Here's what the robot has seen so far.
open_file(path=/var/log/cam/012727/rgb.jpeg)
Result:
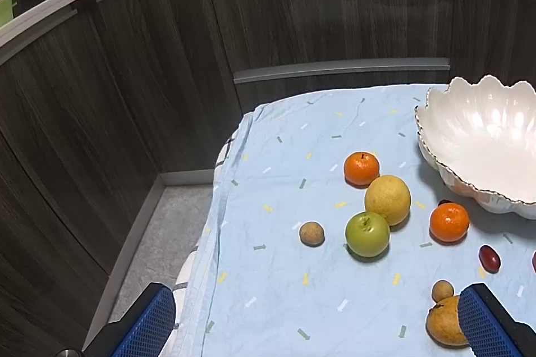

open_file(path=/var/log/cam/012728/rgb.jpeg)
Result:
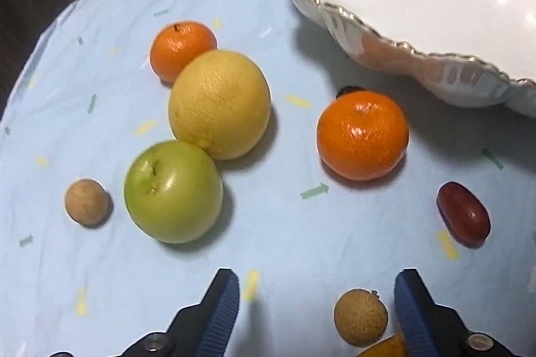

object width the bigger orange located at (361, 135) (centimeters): 4.5
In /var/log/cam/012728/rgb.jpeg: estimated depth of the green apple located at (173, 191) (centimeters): 13.7
